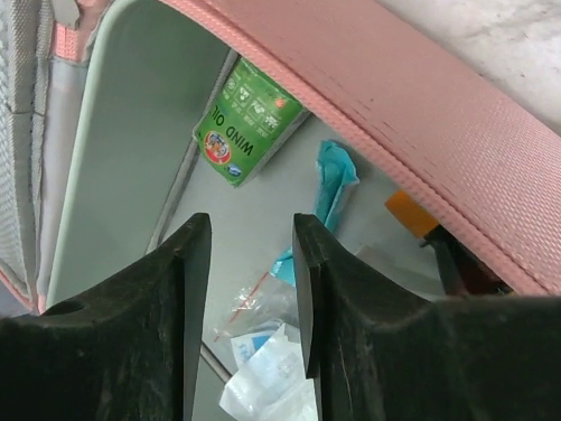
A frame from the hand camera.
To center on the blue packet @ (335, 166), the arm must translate right.
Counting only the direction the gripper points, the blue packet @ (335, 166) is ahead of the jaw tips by 0.033 metres.
